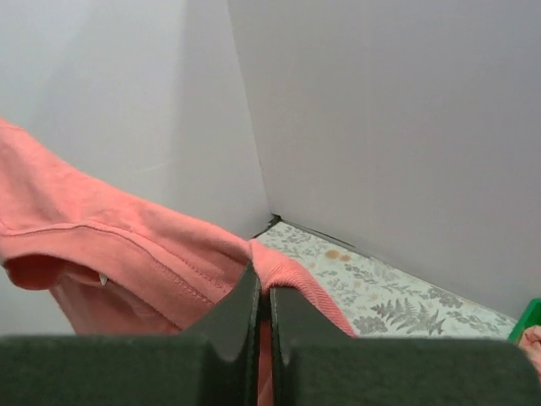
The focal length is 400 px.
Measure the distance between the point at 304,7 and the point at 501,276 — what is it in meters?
0.70

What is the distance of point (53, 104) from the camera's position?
77.1 centimetres

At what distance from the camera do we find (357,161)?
0.97 metres

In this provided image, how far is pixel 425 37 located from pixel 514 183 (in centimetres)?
30.9

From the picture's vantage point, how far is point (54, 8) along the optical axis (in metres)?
0.73

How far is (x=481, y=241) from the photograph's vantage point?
81.8cm

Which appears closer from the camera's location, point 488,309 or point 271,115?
point 488,309

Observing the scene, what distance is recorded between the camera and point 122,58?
2.772 ft

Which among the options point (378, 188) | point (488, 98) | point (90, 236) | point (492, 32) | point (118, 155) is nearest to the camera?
point (90, 236)

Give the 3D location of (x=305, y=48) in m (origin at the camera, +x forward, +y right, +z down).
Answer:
(0.912, 0.078, -0.350)

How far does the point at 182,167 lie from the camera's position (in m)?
1.03

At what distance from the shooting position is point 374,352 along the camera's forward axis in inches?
1.30

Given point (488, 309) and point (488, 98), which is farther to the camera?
point (488, 309)

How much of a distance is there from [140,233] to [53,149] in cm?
74.8

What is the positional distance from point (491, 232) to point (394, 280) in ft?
0.84

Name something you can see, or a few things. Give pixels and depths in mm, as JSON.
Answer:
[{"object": "cloth", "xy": [290, 271], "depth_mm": 123}]

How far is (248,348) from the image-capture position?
0.07 metres

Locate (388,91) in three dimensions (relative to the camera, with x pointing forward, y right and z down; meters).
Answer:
(0.820, 0.241, -0.228)
